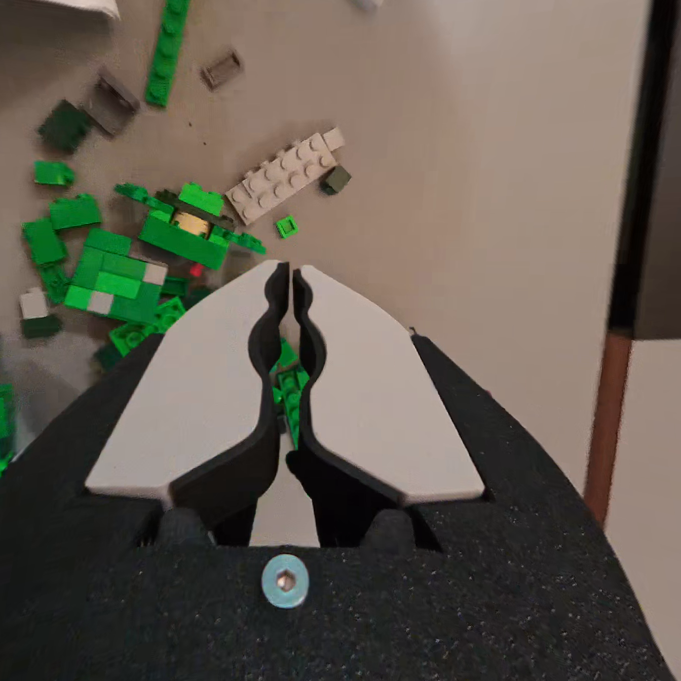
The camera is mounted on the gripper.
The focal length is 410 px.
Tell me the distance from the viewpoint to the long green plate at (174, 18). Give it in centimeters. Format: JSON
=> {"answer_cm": 13.7}
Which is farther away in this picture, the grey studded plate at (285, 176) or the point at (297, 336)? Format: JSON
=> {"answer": "point at (297, 336)"}
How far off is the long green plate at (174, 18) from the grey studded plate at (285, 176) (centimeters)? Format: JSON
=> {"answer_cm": 7.2}
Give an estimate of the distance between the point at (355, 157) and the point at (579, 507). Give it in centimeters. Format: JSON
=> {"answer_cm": 15.5}
